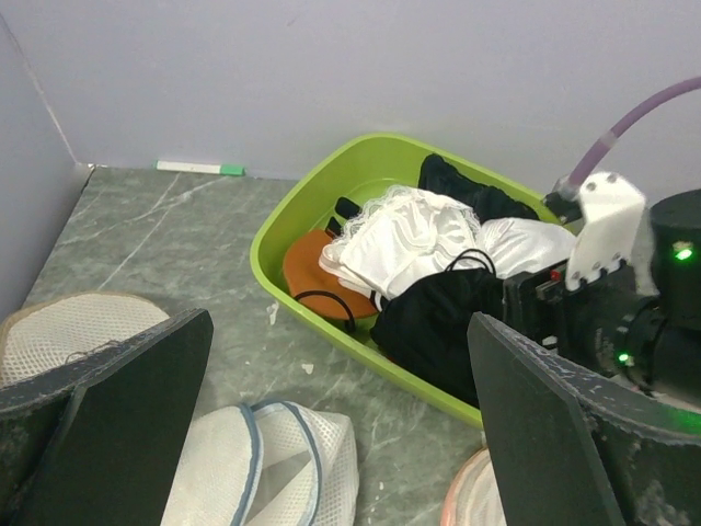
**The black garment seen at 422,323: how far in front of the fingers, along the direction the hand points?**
150 mm.

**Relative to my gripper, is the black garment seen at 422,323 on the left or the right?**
Right.

